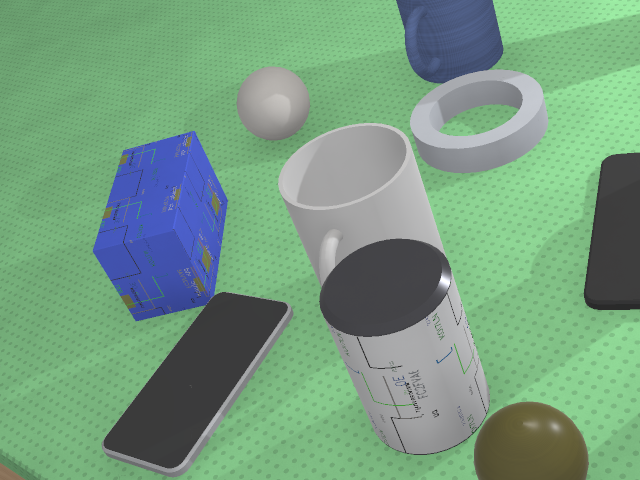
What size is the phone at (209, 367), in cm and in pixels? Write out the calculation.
Physical size ~ 15.1 cm
Endpoints: (137, 465), (262, 298)
Size in pixels = sqrt((262 - 137)**2 + (465 - 298)**2) = 209 px
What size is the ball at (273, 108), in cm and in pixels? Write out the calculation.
Physical size ~ 6.3 cm
Endpoints: (273, 67), (273, 139)
Size in pixels = 139 - 67 = 72 px
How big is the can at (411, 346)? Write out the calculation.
Physical size ~ 12.6 cm
Endpoints: (366, 245), (455, 445)
Size in pixels = sqrt((455 - 366)**2 + (445 - 245)**2) = 219 px
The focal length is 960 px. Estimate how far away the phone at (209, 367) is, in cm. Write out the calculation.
Depth = focal length * physical size / size in pixels = 960 * 15.1 / 209 = 69.4 cm
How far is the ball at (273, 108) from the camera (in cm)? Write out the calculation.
Depth = focal length * physical size / size in pixels = 960 * 6.3 / 72 = 84.0 cm
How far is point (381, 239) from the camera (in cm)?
60.0
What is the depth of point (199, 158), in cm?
77.7
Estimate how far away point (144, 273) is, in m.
0.709
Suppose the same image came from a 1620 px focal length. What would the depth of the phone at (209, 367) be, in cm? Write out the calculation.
Depth = focal length * physical size / size in pixels = 1620 * 15.1 / 209 = 117.0 cm
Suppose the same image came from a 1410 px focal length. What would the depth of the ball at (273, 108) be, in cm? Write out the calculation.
Depth = focal length * physical size / size in pixels = 1410 * 6.3 / 72 = 123.4 cm
